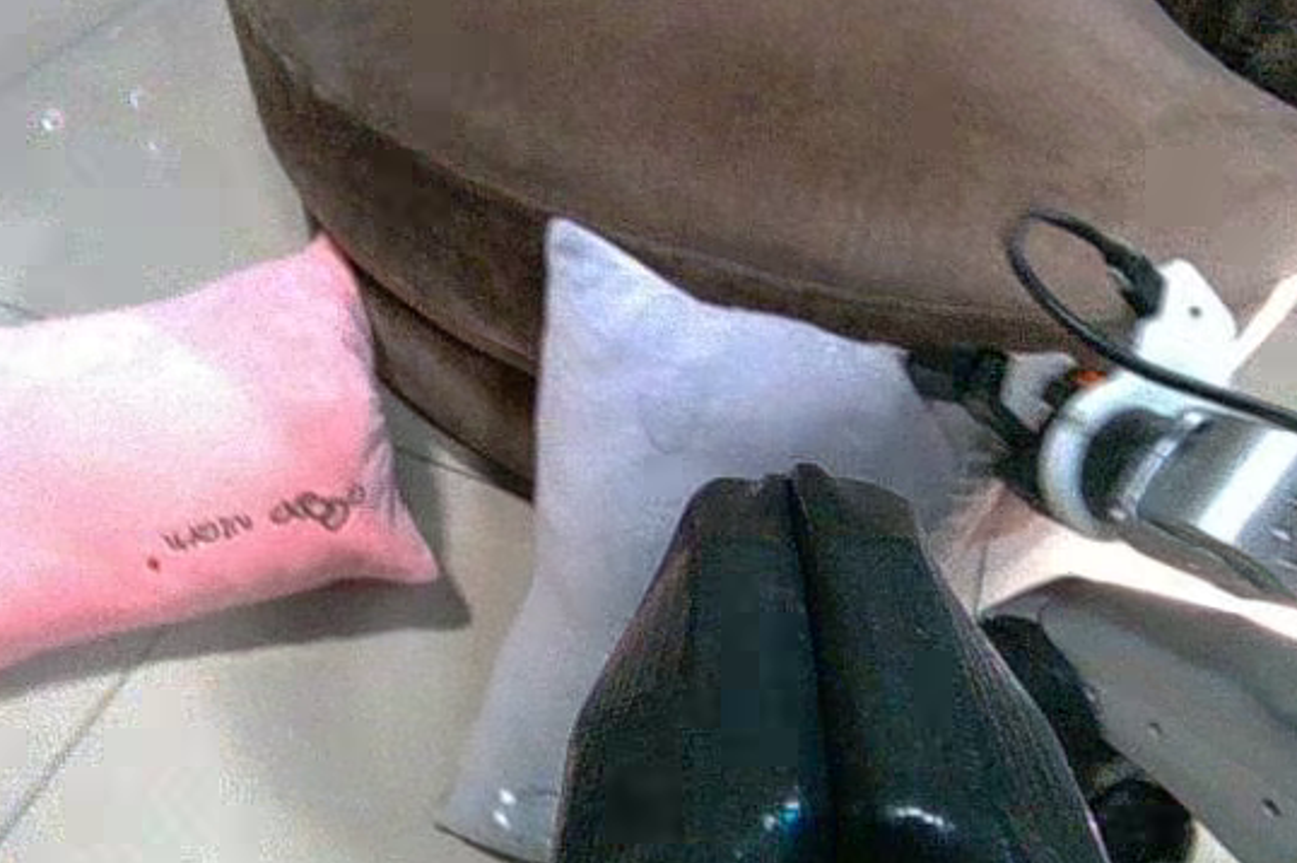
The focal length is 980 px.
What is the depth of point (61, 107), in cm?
97.9
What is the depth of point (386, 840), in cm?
59.7
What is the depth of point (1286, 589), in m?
0.310
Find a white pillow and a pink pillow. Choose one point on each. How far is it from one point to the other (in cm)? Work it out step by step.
White pillow: at (668, 394), depth ≈ 44.4 cm
Pink pillow: at (182, 456), depth ≈ 59.8 cm
Difference across the image ≈ 30.5 cm
Depth difference = 59.8 − 44.4 = 15.4 cm
Distance = √(difference across the image² + depth difference²) = √(30.5² + 15.4²) = 34.2 cm
